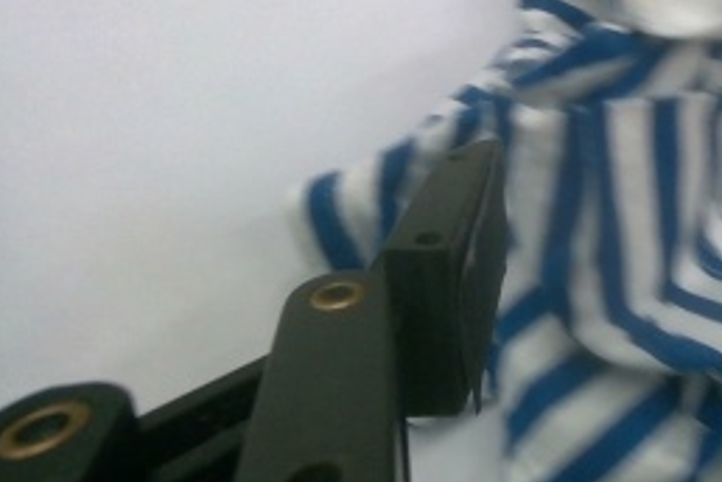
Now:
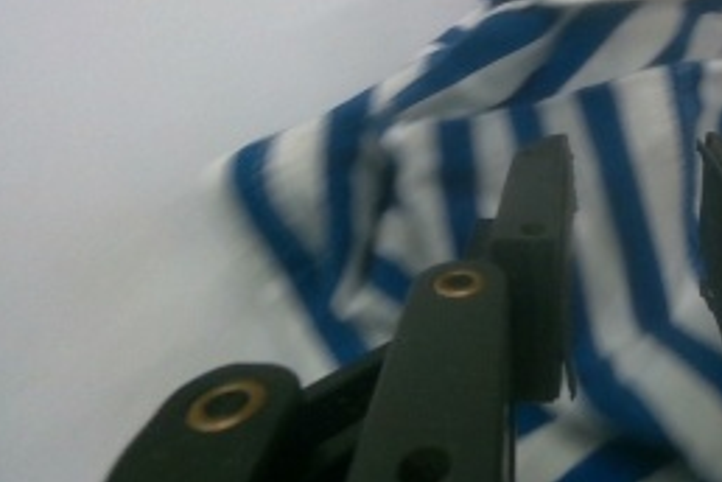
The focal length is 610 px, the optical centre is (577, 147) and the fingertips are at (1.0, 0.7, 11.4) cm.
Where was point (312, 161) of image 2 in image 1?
[369, 188]
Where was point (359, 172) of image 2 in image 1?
[403, 197]
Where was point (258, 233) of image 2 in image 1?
[325, 244]
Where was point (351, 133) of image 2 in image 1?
[398, 167]
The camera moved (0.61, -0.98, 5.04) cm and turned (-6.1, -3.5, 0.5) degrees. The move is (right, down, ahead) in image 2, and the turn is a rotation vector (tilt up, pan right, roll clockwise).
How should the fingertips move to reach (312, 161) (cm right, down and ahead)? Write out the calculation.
In image 1: (369, 188)
Lens distortion: small
Corrected for the turn = (369, 188) rotated by (6.1, 3.5, -0.5) degrees = (410, 124)
Parallax in x = 410 - 312 = 98 px
Pixels from centre = 410 - 577 = -167 px
Depth = (focal length * move right - pixels from centre * move ahead) / parallax = (610 * 0.61 - (-167) * 5.04) / 98 = (372.1 - (-841.68)) / 98 = 1213.78 / 98 = 12.4 cm
Right of the camera = (x - centre x) * depth / focal length = (312 - 577) * 12.4 / 610 = -5.4 cm
Down from the camera = (y - centre y) * depth / focal length = (161 - 147) * 12.4 / 610 = 0.3 cm
Offset = (right, down, depth) - fingertips = (-5.4, 0.3, 12.4) - (1.0, 0.7, 11.4) = (-6.4, -0.4, 1.0) cm
Would the fingertips close on that exact spot? no
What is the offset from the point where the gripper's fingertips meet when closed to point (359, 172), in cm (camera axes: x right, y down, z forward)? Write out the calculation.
In image 1: (403, 197)
Lens distortion: small
Corrected for the turn = (403, 197) rotated by (6.1, 3.5, -0.5) degrees = (443, 133)
Parallax in x = 443 - 359 = 84 px
Pixels from centre = 443 - 577 = -134 px
Depth = (focal length * move right - pixels from centre * move ahead) / parallax = (610 * 0.61 - (-134) * 5.04) / 84 = (372.1 - (-675.36)) / 84 = 1047.46 / 84 = 12.5 cm
Right of the camera = (x - centre x) * depth / focal length = (359 - 577) * 12.5 / 610 = -4.5 cm
Down from the camera = (y - centre y) * depth / focal length = (172 - 147) * 12.5 / 610 = 0.5 cm
Offset = (right, down, depth) - fingertips = (-4.5, 0.5, 12.5) - (1.0, 0.7, 11.4) = (-5.5, -0.2, 1.1) cm
Would the fingertips close on that exact spot? no
